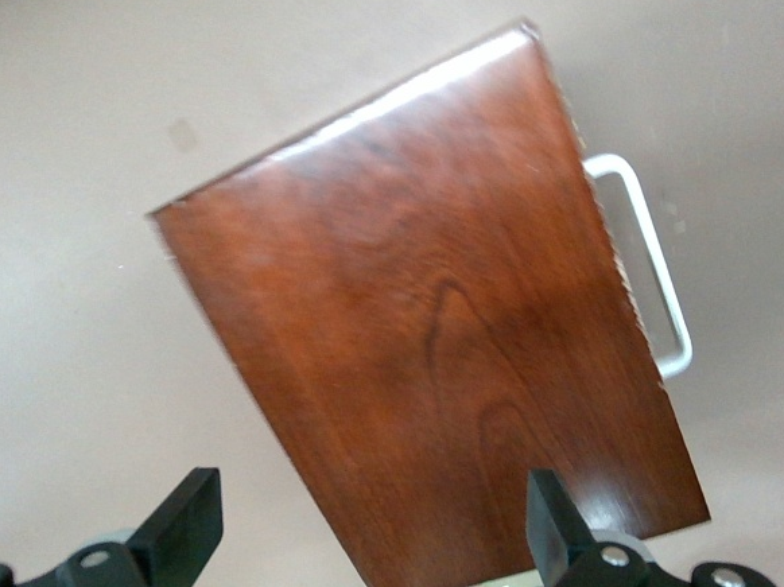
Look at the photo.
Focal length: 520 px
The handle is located 42 centimetres from the end effector's fingertips.
